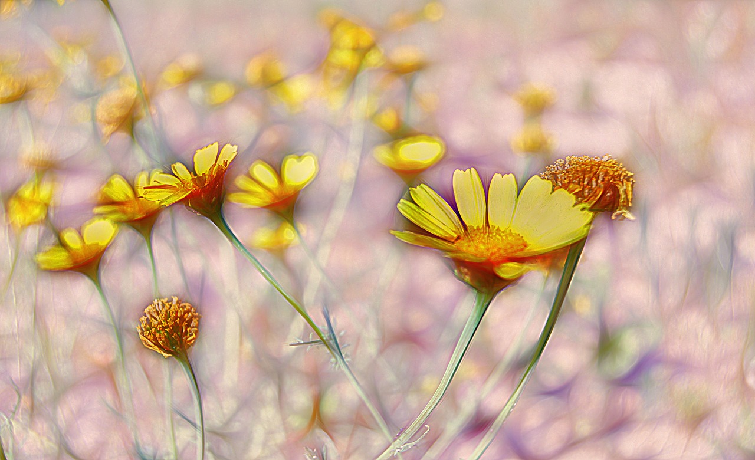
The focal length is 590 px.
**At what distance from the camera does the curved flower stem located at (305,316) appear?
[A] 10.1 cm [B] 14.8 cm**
B

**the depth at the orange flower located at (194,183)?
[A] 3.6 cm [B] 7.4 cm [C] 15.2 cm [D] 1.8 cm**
C

